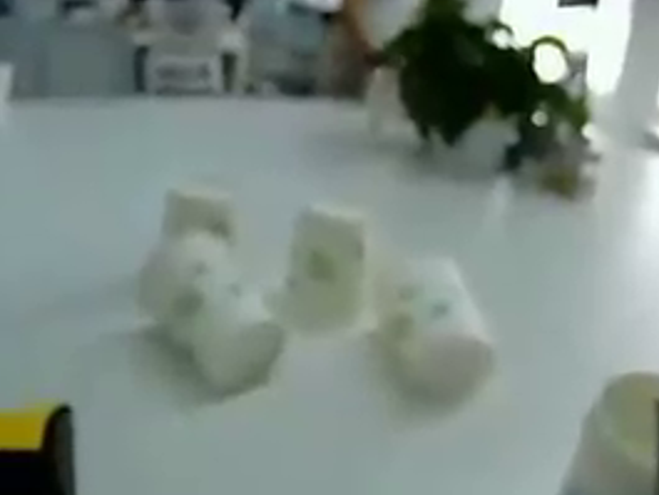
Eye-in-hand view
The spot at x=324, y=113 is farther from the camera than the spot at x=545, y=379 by 0.912 metres.
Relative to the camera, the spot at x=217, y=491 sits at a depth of 0.241 metres.
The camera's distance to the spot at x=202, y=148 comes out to 0.811 metres.
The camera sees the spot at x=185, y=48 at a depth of 2.825 metres.
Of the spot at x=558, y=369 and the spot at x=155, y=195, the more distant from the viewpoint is the spot at x=155, y=195.
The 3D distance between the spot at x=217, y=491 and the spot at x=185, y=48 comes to 2.977 metres.
